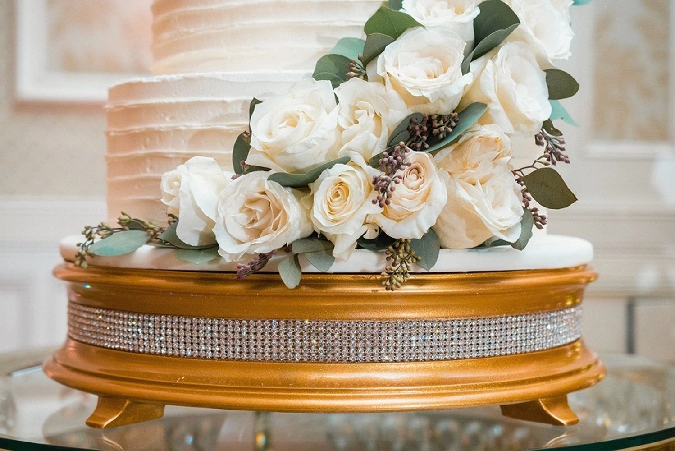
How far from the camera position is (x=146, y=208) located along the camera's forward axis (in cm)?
87

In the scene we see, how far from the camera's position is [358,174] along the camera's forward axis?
27.3 inches

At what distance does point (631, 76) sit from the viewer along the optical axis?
178 centimetres

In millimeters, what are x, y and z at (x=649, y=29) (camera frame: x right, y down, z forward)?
(762, -478, 1782)

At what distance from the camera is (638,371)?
1232 millimetres

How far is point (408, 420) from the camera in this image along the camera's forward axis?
108cm

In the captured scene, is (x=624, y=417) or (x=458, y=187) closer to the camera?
(x=458, y=187)

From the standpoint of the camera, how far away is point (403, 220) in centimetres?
69

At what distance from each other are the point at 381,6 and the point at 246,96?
0.60 feet

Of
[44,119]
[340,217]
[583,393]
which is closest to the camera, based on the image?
[340,217]

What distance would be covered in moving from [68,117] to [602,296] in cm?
134

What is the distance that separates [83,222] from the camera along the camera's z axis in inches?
66.7

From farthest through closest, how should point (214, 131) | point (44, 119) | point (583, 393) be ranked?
point (44, 119) → point (583, 393) → point (214, 131)

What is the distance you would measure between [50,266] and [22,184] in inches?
7.9

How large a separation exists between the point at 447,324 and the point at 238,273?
0.73ft

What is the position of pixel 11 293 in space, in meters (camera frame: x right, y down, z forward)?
(-0.76, 0.16, 1.71)

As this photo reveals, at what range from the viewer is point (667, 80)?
178cm

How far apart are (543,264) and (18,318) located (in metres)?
1.35

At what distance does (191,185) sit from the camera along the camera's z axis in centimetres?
75

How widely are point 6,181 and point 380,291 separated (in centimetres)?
128

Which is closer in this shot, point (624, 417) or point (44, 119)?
point (624, 417)

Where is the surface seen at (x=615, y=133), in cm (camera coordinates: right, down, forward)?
(68, -23, 179)

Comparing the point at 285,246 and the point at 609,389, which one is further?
the point at 609,389
